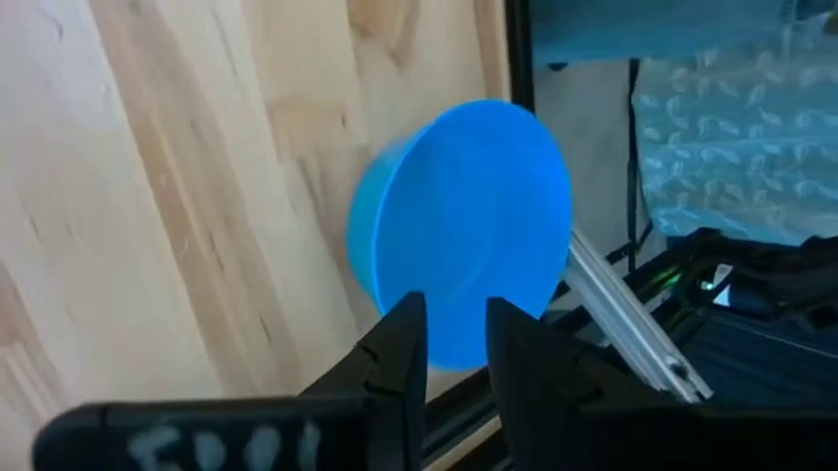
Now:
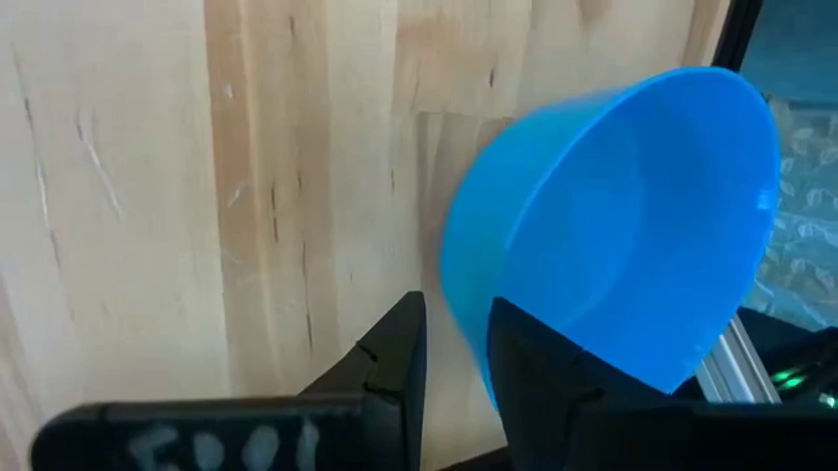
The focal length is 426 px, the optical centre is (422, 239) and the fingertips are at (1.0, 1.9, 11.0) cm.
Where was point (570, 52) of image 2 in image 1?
[396, 90]
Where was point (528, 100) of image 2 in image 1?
[376, 129]
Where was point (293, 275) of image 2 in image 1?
[242, 291]
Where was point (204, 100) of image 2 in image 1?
[147, 188]
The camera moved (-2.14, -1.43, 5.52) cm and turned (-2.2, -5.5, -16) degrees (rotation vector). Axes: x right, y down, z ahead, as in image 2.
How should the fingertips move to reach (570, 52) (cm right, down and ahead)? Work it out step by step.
Match in image 1: (396, 90)
Lens distortion: small
Corrected for the turn = (396, 90) rotated by (2.2, 5.5, 16) degrees = (481, 75)
Disparity in x = 481 − 570 = -89 px
Pixels from centre = 481 − 422 = 59 px
Depth = (focal length × move right − pixels from centre × move ahead) / disparity = (426 × (-2.14) − 59 × 5.52) / (-89) = (-911.64 − 325.68) / (-89) = -1237.32 / (-89) = 13.9 cm
Right of the camera = (x − centre x) × depth / focal length = (570 − 422) × 13.9 / 426 = 4.8 cm
Down from the camera = (y − centre y) × depth / focal length = (52 − 239) × 13.9 / 426 = -6.1 cm
Offset = (right, down, depth) − fingertips = (4.8, -6.1, 13.9) − (1.0, 1.9, 11.0) = (3.8, -8.0, 2.9) cm
If I closed now, would that point be between the fingertips? no
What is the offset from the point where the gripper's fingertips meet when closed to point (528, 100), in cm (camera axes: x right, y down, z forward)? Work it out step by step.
Match in image 1: (376, 129)
Lens distortion: small
Corrected for the turn = (376, 129) rotated by (2.2, 5.5, 16) degrees = (451, 109)
Disparity in x = 451 − 528 = -77 px
Pixels from centre = 451 − 422 = 29 px
Depth = (focal length × move right − pixels from centre × move ahead) / disparity = (426 × (-2.14) − 29 × 5.52) / (-77) = (-911.64 − 160.08) / (-77) = -1071.72 / (-77) = 13.9 cm
Right of the camera = (x − centre x) × depth / focal length = (528 − 422) × 13.9 / 426 = 3.5 cm
Down from the camera = (y − centre y) × depth / focal length = (100 − 239) × 13.9 / 426 = -4.5 cm
Offset = (right, down, depth) − fingertips = (3.5, -4.5, 13.9) − (1.0, 1.9, 11.0) = (2.5, -6.4, 2.9) cm
If I closed now, would that point be between the fingertips? no
